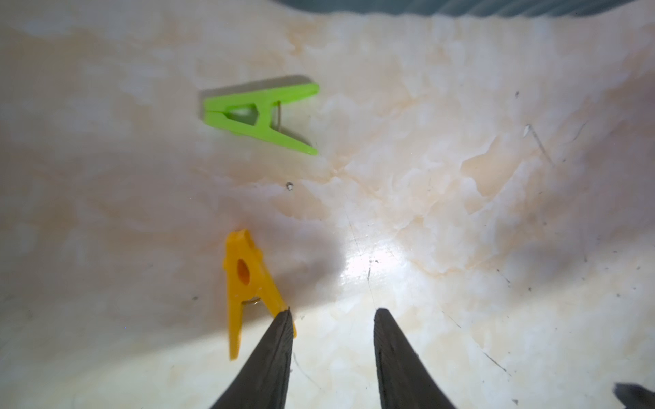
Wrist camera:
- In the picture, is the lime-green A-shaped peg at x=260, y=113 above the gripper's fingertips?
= yes
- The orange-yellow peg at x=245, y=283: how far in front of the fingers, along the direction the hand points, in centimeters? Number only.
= 0.9
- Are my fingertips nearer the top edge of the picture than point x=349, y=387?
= yes
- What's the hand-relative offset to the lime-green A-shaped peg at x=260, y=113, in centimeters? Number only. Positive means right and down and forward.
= -2.8, -7.5, 3.6
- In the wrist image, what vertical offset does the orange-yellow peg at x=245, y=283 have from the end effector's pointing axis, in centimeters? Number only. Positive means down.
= -1.4
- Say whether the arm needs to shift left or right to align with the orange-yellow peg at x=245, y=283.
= left
